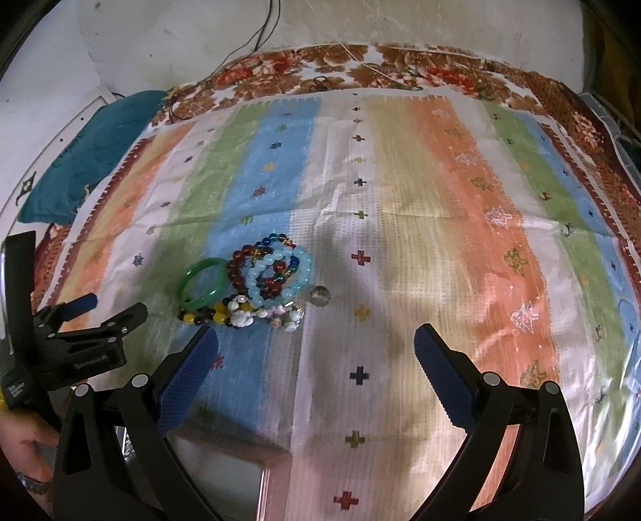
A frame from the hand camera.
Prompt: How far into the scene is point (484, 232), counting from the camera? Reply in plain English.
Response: About 24.8 cm.

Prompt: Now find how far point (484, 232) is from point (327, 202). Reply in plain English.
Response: Best guess: 20.0 cm.

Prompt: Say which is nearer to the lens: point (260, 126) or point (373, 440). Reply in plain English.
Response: Point (373, 440) is closer.

